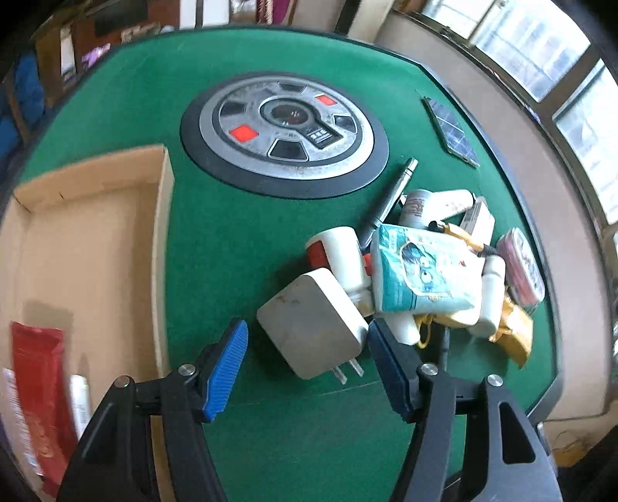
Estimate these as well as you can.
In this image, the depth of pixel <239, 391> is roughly 5.0 inches.
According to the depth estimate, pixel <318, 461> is 4.6 inches from the camera.
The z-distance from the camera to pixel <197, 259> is 5.9 inches.
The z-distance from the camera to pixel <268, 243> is 6.5 inches.
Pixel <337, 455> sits 4.8 inches from the camera.
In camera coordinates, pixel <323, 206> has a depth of 7.4 inches.
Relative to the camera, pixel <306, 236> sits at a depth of 6.8 inches.
